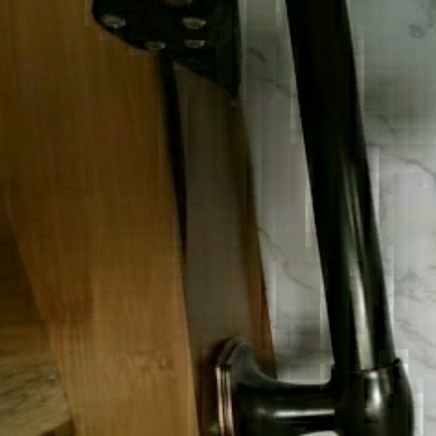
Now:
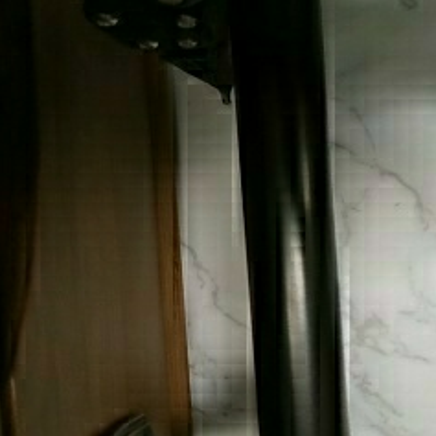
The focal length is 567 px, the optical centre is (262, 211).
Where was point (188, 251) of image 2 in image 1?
[262, 233]
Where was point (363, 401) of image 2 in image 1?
[406, 339]
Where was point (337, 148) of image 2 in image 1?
[371, 145]
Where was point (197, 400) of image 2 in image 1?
[276, 345]
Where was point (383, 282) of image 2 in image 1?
[415, 245]
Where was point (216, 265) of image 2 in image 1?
[285, 242]
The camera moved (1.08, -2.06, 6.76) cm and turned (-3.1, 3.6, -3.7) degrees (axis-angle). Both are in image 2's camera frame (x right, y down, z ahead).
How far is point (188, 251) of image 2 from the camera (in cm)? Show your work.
Match in image 1: (262, 233)
Lens distortion: small
Without the rotation = (262, 233) rotated by (3.1, -3.6, 3.7) degrees = (226, 201)
Shift in y = 201 - 251 = -50 px
Pixels from centre = 201 - 211 = -10 px
Depth = (focal length · move down - pixels from centre · move ahead) / shift = (567 · (-2.06) - (-10) · 6.76) / (-50) = (-1168.02 - (-67.6)) / (-50) = -1100.42 / (-50) = 22.0 cm
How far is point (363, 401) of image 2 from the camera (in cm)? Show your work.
Match in image 1: (406, 339)
Lens distortion: small
Without the rotation = (406, 339) rotated by (3.1, -3.6, 3.7) degrees = (360, 313)
Shift in y = 313 - 401 = -88 px
Pixels from centre = 313 - 211 = 102 px
Depth = (focal length · move down - pixels from centre · move ahead) / shift = (567 · (-2.06) - 102 · 6.76) / (-88) = (-1168.02 - 689.52) / (-88) = -1857.54 / (-88) = 21.1 cm
